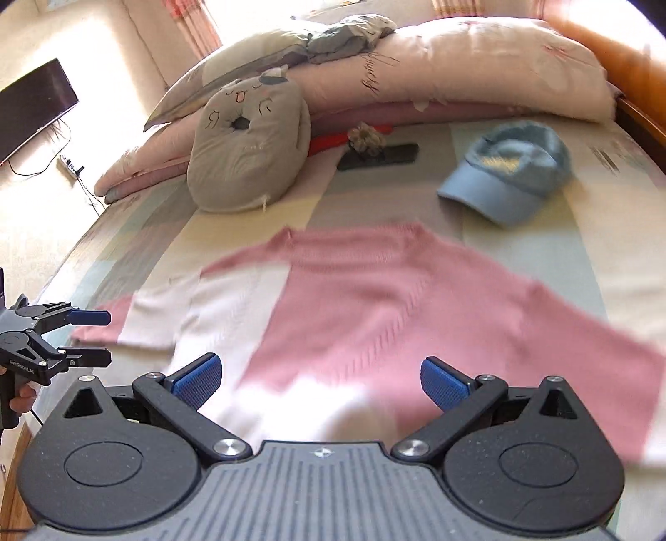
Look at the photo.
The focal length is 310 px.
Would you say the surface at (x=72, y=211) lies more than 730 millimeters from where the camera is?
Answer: yes
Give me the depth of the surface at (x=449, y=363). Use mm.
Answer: The surface at (x=449, y=363) sits about 263 millimeters away.
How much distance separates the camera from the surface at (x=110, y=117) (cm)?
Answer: Roughly 156.6 centimeters.
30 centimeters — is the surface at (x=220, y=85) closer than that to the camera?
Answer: no
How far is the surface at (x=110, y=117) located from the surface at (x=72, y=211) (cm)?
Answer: My estimate is 74.6 centimeters.
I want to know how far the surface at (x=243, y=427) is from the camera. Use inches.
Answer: Looks like 9.7 inches.
